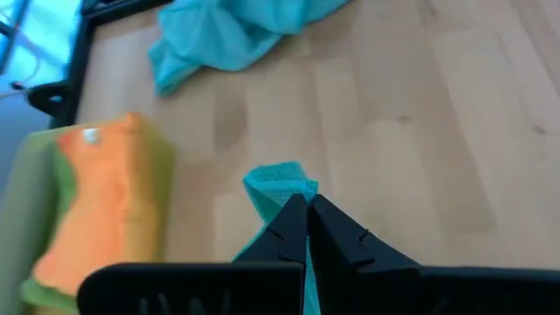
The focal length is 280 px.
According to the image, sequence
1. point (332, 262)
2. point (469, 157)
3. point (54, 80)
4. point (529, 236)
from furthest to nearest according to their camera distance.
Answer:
point (54, 80) > point (469, 157) > point (529, 236) > point (332, 262)

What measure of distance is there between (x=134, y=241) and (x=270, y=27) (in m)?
0.298

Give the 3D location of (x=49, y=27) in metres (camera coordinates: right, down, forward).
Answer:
(-0.464, -0.265, 0.558)

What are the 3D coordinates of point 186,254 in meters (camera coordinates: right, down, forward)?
(-0.109, 0.107, 0.322)

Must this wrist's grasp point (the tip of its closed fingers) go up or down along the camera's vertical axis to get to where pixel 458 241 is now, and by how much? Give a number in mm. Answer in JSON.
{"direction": "down", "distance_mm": 56}

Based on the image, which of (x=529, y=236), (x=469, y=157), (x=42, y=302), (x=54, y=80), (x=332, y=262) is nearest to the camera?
(x=332, y=262)

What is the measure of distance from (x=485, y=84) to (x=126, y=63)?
0.515m

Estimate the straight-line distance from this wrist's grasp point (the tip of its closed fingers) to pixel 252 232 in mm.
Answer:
215

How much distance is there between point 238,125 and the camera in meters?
0.367

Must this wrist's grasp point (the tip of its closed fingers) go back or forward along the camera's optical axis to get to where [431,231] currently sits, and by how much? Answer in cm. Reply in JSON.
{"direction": "forward", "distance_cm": 15.7}

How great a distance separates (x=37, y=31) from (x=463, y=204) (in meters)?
0.789

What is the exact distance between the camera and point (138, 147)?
301 mm

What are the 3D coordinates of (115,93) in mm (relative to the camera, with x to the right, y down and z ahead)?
(-269, -108, 451)

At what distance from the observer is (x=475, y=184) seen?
27.1cm

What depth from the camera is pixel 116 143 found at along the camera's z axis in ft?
1.025

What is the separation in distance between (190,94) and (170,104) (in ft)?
0.111

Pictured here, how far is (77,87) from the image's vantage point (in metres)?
0.468

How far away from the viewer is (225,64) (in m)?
0.391

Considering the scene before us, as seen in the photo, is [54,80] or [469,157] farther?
[54,80]

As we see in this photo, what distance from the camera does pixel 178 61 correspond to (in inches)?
15.84

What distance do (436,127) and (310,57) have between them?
7.07 inches

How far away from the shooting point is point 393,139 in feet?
1.009

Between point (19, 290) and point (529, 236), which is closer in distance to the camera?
point (529, 236)

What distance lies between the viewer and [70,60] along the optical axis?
1.582 feet

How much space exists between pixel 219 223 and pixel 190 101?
0.603 ft

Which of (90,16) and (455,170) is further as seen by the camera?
(90,16)

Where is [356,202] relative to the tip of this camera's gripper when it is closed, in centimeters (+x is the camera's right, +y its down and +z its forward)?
(6.7, 2.5, 18.5)
